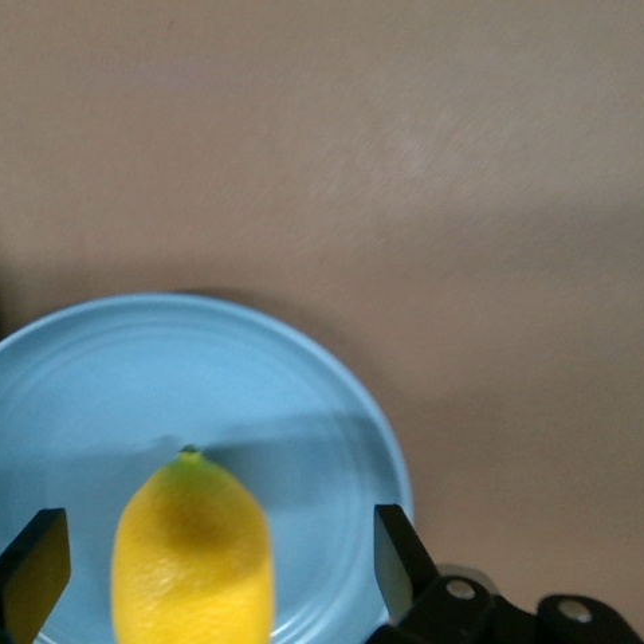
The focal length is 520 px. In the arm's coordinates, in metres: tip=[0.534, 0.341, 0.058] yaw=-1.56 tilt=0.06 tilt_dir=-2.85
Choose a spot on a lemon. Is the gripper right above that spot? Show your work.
Lemon: at (193, 558)
Spot straight below the gripper: (225, 467)
Offset right in the image ≈ -0.009 m
Offset up in the image ≈ -0.018 m
Image right, in the arm's axes = (cos(yaw), sin(yaw)) = (cos(-1.56), sin(-1.56)) = (0.011, -1.000)
Image up, in the arm's axes = (-sin(yaw), cos(yaw)) = (1.000, 0.011)
Move = offset right · image right + offset up · image up = -0.009 · (0.011, -1.000) + (-0.018) · (1.000, 0.011) = (-0.018, 0.009) m
Target = tip + move = (0.534, 0.341) + (-0.018, 0.009) = (0.516, 0.350) m
Length of the move = √((-0.018)² + 0.009²) = 0.02012 m
Lined up (within 0.02 m)? 0.02012 ≥ 0.02, so no
